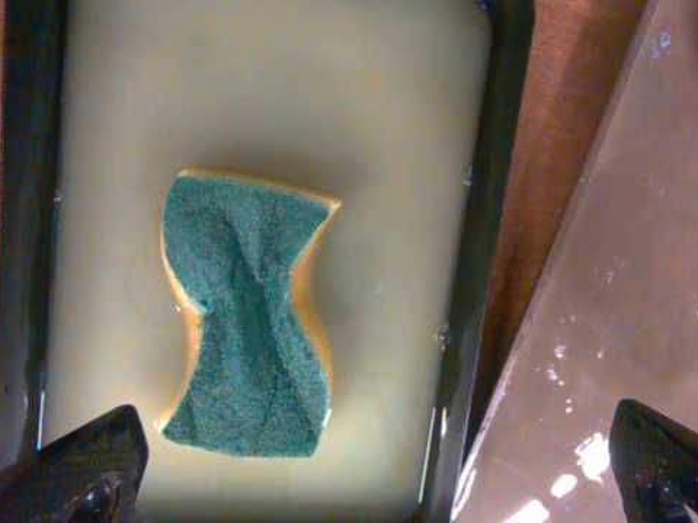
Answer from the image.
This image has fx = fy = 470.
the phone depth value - Not in the image
lens-to-green-and-yellow sponge distance - 19.6 centimeters
